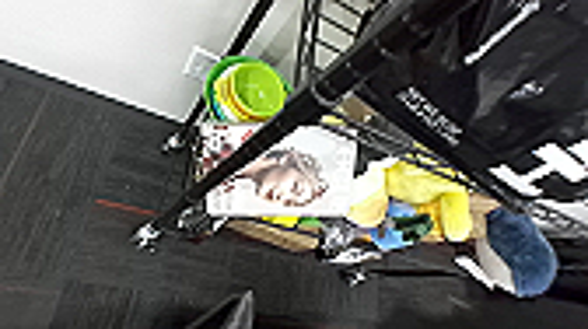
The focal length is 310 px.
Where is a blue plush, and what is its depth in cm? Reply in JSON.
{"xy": [519, 243], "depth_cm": 76.8}
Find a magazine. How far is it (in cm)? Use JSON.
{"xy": [295, 183], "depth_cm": 58.3}
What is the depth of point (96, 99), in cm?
109.8
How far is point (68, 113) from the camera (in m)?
1.04
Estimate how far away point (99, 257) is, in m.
0.98
